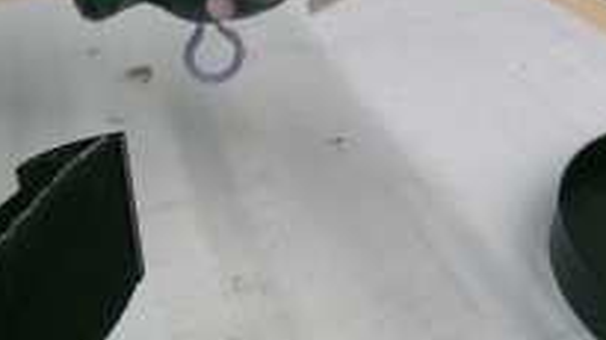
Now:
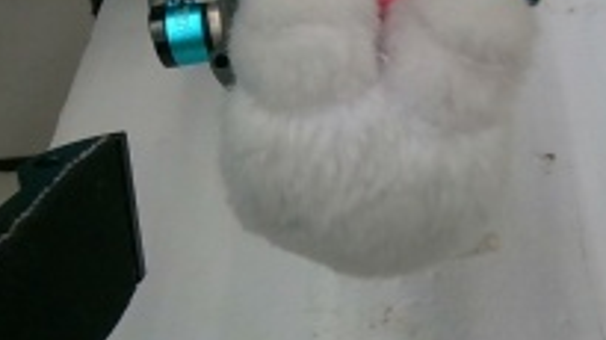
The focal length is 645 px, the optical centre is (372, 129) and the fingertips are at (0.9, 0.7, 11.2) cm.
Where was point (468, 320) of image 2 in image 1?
[311, 264]
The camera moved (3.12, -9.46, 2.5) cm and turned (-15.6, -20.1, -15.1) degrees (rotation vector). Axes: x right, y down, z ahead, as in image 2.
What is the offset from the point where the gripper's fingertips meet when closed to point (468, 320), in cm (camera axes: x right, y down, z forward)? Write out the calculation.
Match in image 1: (311, 264)
Lens distortion: small
With the camera's turn undone = (311, 264) rotated by (15.6, 20.1, 15.1) degrees = (529, 97)
Shift in y = 97 − 320 = -223 px
Pixels from centre = 97 − 129 = -32 px
Depth = (focal length × move down − pixels from centre × move ahead) ÷ shift = (645 × (-9.46) − (-32) × 2.5) ÷ (-223) = (-6101.7 − (-80)) ÷ (-223) = -6021.7 ÷ (-223) = 27.0 cm
Right of the camera = (x − centre x) × depth ÷ focal length = (468 − 372) × 27.0 ÷ 645 = 4.0 cm
Down from the camera = (y − centre y) × depth ÷ focal length = (320 − 129) × 27.0 ÷ 645 = 8.0 cm
From the fingertips = (right, down, depth) − fingertips = (4.0, 8.0, 27.0) − (0.9, 0.7, 11.2) = (3.1, 7.3, 15.8) cm
Is that point where the fingertips would close? no
